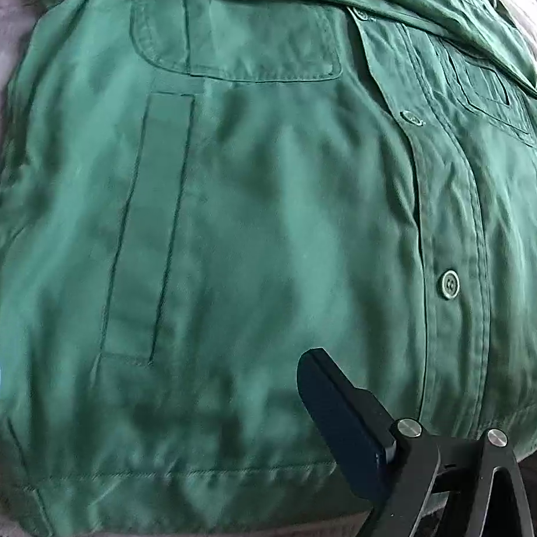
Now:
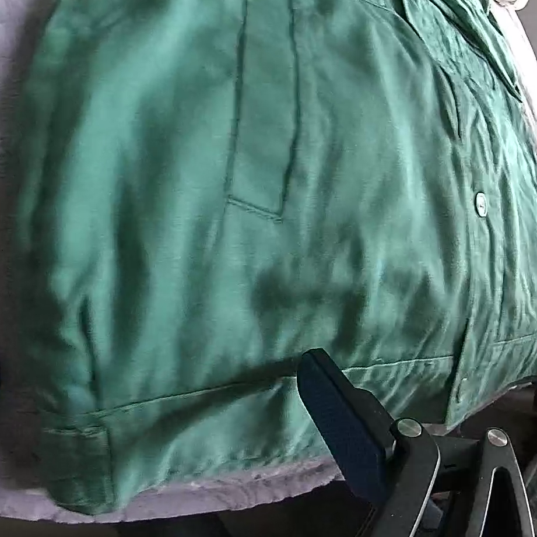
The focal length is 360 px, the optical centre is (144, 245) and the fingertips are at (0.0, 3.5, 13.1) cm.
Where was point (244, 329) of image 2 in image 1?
[126, 440]
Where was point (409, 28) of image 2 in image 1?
[360, 91]
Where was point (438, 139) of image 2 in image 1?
[378, 231]
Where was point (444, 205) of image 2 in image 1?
[377, 310]
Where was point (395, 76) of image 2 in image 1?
[315, 176]
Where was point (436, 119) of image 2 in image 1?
[379, 205]
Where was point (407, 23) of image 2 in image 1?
[363, 81]
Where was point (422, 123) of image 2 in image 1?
[355, 218]
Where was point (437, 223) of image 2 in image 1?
[365, 330]
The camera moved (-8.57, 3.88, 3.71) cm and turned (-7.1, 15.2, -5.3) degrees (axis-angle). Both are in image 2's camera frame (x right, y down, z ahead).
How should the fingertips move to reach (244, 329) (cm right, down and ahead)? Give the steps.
Match in image 1: (126, 440)
Lens distortion: large, but it has little effect on this depth
Without the rotation = (126, 440) rotated by (7.1, -15.2, 5.3) degrees = (14, 388)
Disparity in x = 14 - 244 = -230 px
Pixels from centre = 14 - 144 = -130 px
Depth = (focal length * move right - pixels from centre * move ahead) / disparity = (360 * (-8.57) - (-130) * 3.71) / (-230) = (-3085.2 - (-482.3)) / (-230) = -2602.9 / (-230) = 11.3 cm
Right of the camera ~ 3.3 cm
Down from the camera ~ 2.8 cm
Offset = (right, down, depth) - fingertips = (3.3, 2.8, 11.3) - (0.0, 3.5, 13.1) = (3.3, -0.7, -1.8) cm
Between the fingers? maybe
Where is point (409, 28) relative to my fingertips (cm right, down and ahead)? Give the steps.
Match in image 1: (360, 91)
Lens distortion: too large to triangulate
Depth by eye ~ 15.8 cm
Right of the camera ~ 17.8 cm
Down from the camera ~ -14.6 cm
Offset = (right, down, depth) - fingertips = (17.8, -14.6, 15.8) - (0.0, 3.5, 13.1) = (17.8, -18.1, 2.7) cm
Between the fingers? no
